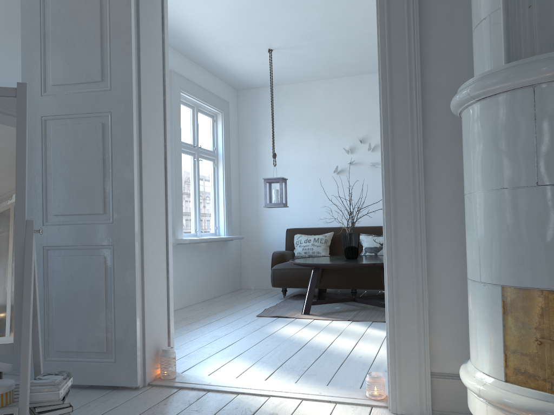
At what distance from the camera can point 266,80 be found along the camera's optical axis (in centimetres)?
638

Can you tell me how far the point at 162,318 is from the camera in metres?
2.76

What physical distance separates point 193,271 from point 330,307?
5.29 ft

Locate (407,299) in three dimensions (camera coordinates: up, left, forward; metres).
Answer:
(-0.37, -0.57, 2.12)

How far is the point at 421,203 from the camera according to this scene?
82.7 inches

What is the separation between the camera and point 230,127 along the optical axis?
6.56 m

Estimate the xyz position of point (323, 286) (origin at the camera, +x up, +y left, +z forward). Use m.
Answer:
(-0.79, -0.52, 5.36)

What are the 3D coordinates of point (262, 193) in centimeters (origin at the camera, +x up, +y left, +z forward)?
(32, 21, 666)

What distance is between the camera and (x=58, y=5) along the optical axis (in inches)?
104

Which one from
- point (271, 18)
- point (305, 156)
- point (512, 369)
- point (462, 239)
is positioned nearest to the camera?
point (512, 369)

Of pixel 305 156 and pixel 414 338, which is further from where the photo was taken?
pixel 305 156

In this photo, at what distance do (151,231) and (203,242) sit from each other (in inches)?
112

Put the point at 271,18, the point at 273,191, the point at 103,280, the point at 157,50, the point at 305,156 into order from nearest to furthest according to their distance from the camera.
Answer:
the point at 103,280
the point at 157,50
the point at 271,18
the point at 273,191
the point at 305,156

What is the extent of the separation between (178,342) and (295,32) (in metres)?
3.20

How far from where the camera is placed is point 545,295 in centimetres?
146

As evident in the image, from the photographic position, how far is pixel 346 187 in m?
6.28

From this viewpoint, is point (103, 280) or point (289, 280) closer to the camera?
point (103, 280)

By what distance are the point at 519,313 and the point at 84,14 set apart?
2.55 m

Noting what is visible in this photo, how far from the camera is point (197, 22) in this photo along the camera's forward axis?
456 cm

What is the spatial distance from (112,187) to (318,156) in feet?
13.6

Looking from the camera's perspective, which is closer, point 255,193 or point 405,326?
point 405,326

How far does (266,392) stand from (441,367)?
863 mm

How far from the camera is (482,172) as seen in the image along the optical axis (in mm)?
1646
